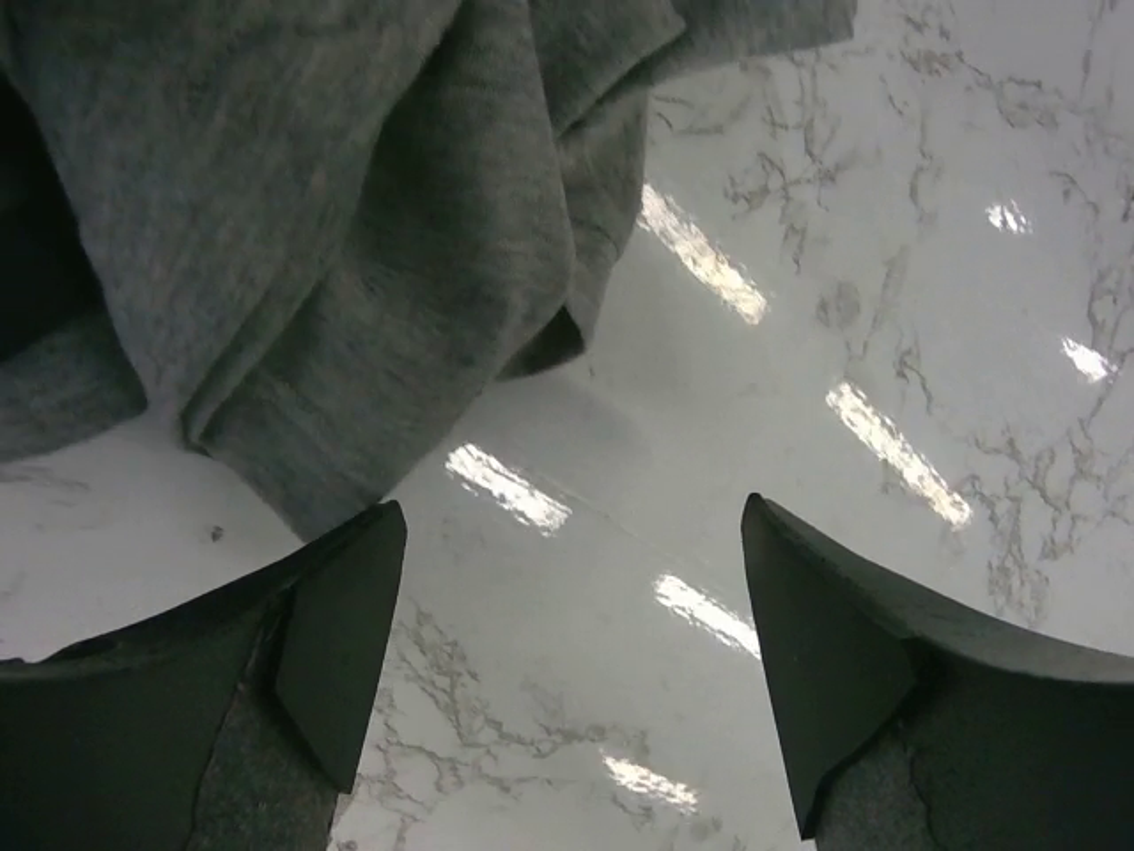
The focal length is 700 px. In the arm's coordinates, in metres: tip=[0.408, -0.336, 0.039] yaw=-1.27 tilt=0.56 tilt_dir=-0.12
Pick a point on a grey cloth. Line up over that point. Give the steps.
Grey cloth: pixel (273, 249)
Going straight down, the gripper lands at: (544, 467)
Gap right in the image: about -0.049 m
Gap up in the image: about 0.059 m
Image right, in the arm's axes = (cos(yaw), sin(yaw)) = (cos(-1.27), sin(-1.27)) = (0.296, -0.955)
Image up, in the arm's axes = (-sin(yaw), cos(yaw)) = (0.955, 0.296)
Move = gap right * image right + gap up * image up = -0.049 * (0.296, -0.955) + 0.059 * (0.955, 0.296) = (0.042, 0.064) m
Goal = tip + move = (0.408, -0.336) + (0.042, 0.064) = (0.450, -0.272) m
Length of the move = sqrt(0.042^2 + 0.064^2) = 0.077 m
Already lined up (within 0.02 m)? 0.077 >= 0.02, so no
